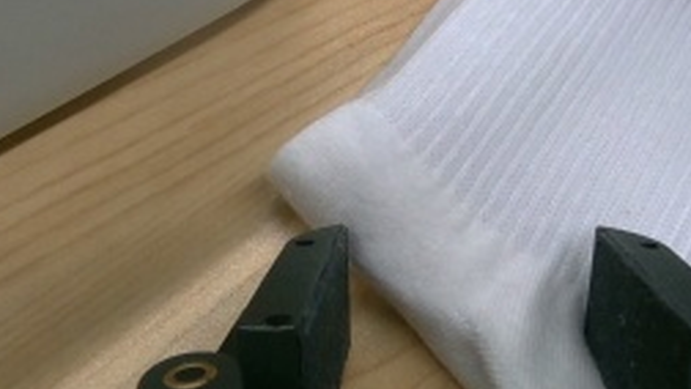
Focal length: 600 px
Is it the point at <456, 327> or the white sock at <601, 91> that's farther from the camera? the white sock at <601, 91>
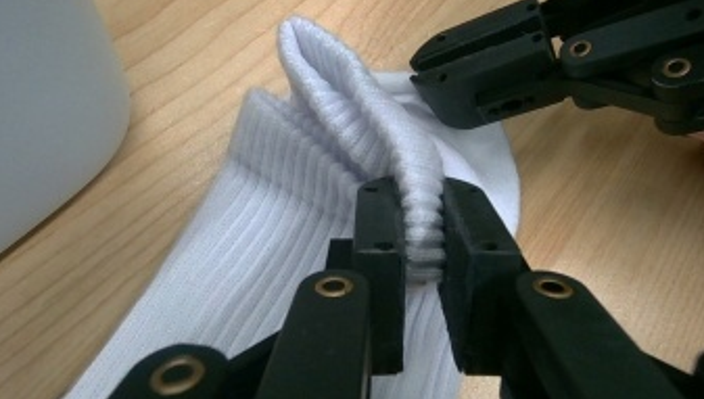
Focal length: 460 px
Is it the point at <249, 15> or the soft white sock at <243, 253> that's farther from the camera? the point at <249, 15>
